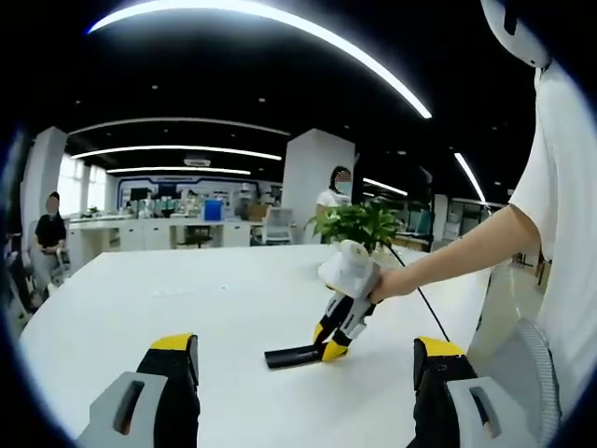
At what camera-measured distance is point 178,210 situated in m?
4.227

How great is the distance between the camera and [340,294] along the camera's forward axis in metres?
0.334

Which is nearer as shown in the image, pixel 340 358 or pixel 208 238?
pixel 340 358

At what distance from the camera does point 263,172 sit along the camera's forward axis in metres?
5.165

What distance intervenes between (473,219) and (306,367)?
5419 millimetres

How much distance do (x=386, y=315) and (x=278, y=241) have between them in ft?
8.309

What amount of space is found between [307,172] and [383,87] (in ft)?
6.180

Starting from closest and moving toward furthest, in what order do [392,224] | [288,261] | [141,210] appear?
[392,224], [288,261], [141,210]

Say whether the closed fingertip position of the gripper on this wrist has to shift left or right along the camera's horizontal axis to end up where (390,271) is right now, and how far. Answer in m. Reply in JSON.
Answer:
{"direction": "right", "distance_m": 0.127}

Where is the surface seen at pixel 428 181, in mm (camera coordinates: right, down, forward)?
(1211, -593, 1659)

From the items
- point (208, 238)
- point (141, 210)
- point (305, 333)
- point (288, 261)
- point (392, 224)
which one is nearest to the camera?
point (305, 333)

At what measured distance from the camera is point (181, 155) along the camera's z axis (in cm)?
408.6

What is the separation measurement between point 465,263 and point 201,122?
402.2cm

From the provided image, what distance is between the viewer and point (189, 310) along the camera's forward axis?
0.396m

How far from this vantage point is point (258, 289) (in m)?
0.580

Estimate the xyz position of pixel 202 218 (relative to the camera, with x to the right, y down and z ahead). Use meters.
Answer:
(-1.713, -0.349, 2.862)

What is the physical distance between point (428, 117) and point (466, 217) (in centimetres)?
341.7

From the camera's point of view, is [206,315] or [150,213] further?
[150,213]

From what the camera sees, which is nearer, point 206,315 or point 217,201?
point 206,315

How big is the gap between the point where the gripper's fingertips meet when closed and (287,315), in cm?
35.0

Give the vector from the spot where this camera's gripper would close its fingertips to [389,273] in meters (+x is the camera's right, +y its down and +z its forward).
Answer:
(0.125, -0.001, 0.153)

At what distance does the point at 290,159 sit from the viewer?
11.996ft

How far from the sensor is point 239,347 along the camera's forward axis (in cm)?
30.9

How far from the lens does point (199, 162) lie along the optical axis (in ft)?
14.409

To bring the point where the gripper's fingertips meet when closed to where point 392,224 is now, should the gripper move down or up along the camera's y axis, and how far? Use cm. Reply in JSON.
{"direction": "up", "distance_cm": 11.3}

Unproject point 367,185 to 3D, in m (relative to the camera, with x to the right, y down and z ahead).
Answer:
(1.343, -1.263, 4.263)

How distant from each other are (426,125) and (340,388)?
316.6cm
